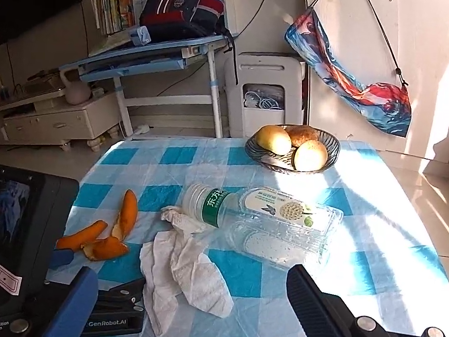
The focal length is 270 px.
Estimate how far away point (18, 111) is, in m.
1.752
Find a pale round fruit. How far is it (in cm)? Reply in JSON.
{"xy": [310, 157], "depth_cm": 34.5}
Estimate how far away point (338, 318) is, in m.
0.072
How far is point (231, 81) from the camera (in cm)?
112.8
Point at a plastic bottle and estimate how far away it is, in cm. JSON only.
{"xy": [268, 224], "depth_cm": 21.7}
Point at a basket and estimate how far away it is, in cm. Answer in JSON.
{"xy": [327, 139], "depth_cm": 38.2}
